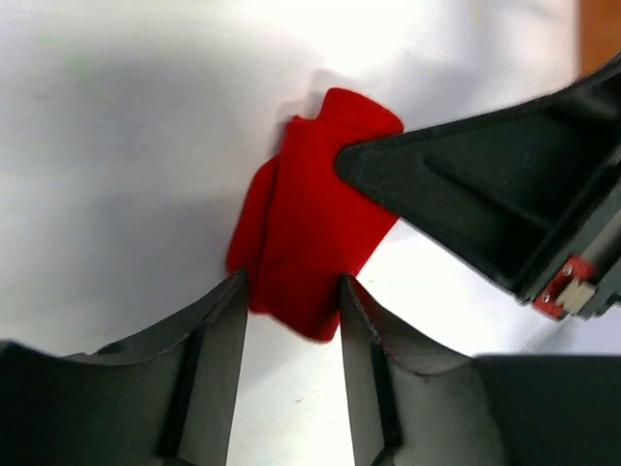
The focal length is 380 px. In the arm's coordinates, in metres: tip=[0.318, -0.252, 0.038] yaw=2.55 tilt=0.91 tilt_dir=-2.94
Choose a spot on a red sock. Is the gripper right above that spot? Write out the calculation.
Red sock: pixel (322, 232)
Where the gripper would land: (283, 275)
Offset right in the image ≈ 0.012 m
Offset up in the image ≈ 0.018 m
Image right, in the arm's axes = (cos(yaw), sin(yaw)) = (cos(2.55), sin(2.55)) = (-0.830, 0.558)
Image up, in the arm's axes = (-sin(yaw), cos(yaw)) = (-0.558, -0.830)
Move = offset right × image right + offset up × image up = 0.012 × (-0.830, 0.558) + 0.018 × (-0.558, -0.830) = (-0.020, -0.008) m
Target = tip + move = (0.318, -0.252) + (-0.020, -0.008) = (0.298, -0.260) m
Length of the move = √((-0.020)² + (-0.008)²) = 0.022 m
Lined up (within 0.02 m)? 0.022 ≥ 0.02, so no
